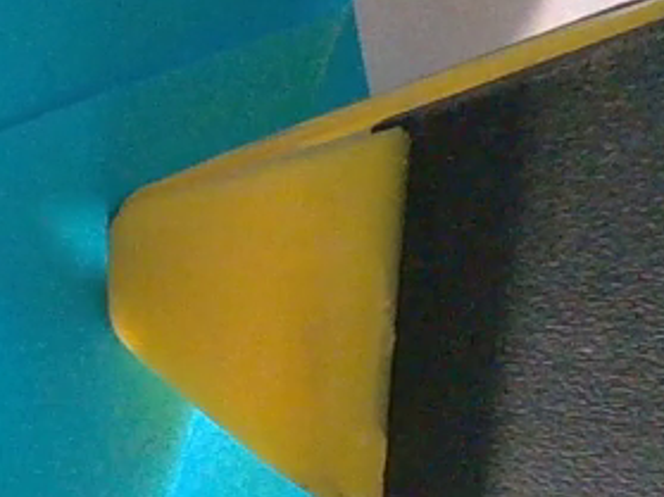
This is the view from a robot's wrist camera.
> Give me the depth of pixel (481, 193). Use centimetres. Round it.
approximately 8 cm
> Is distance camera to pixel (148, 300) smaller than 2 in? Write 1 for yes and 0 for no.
0
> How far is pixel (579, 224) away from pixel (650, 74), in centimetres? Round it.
approximately 1 cm
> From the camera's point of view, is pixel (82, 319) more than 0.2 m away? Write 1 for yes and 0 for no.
0
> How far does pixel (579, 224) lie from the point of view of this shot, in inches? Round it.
approximately 3 in
